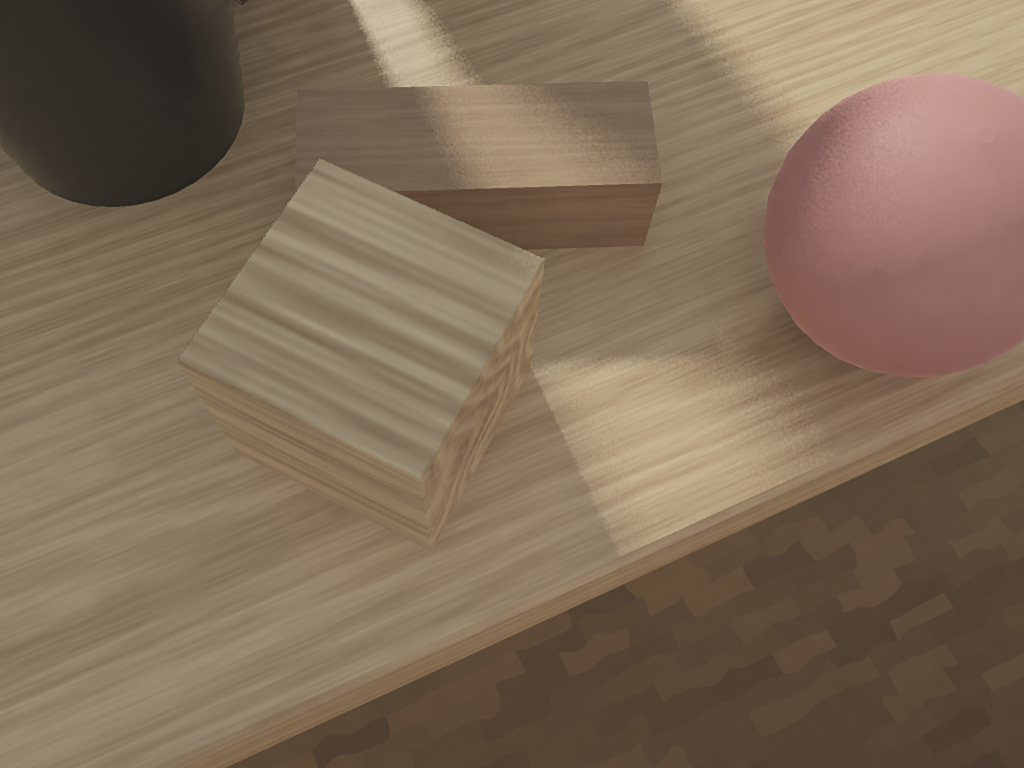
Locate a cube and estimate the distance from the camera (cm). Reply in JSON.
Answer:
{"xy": [370, 350], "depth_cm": 18.8}

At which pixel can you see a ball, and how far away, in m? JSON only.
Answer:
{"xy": [905, 226], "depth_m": 0.195}

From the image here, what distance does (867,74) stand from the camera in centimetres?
28.5

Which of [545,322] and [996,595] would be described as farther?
[996,595]

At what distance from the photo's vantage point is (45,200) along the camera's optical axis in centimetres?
25.9

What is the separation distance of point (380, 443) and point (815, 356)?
0.12 metres

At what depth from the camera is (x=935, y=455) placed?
3.823 ft

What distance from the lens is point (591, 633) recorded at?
3.506ft

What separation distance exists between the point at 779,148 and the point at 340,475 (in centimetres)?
15.3

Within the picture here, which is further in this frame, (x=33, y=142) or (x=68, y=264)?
(x=68, y=264)

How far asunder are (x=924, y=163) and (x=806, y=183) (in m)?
0.02

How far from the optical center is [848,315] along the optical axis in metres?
0.21

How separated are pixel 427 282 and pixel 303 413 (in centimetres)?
3.5

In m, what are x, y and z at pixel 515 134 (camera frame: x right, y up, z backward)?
(0.001, 0.059, -0.238)

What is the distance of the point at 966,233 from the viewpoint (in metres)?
0.19

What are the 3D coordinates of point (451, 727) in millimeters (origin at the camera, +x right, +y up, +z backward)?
(-62, -352, -1025)

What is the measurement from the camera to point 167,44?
0.21 m

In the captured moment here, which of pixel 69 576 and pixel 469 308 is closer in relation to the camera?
pixel 469 308

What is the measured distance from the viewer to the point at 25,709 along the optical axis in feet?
0.69
